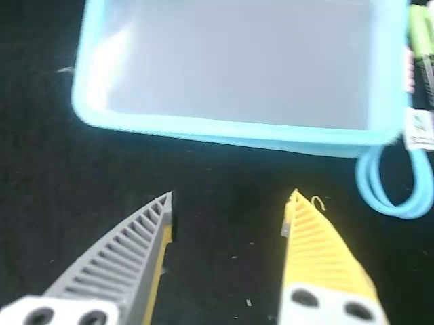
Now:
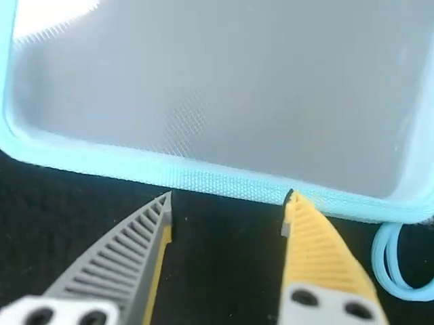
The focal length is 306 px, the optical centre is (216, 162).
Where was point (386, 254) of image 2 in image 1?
[380, 179]
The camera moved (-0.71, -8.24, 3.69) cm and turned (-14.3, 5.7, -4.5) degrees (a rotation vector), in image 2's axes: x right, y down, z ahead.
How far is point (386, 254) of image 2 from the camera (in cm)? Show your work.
Same point in image 1: (380, 179)
Lens distortion: small
With the camera's turn undone = (380, 179) rotated by (14.3, -5.7, 4.5) degrees = (346, 114)
Shift in y = 114 - 254 = -140 px
Pixels from centre = 114 - 162 = -48 px
Depth = (focal length * move down - pixels from centre * move ahead) / shift = (306 * (-8.24) - (-48) * 3.69) / (-140) = (-2521.44 - (-177.12)) / (-140) = -2344.32 / (-140) = 16.7 cm
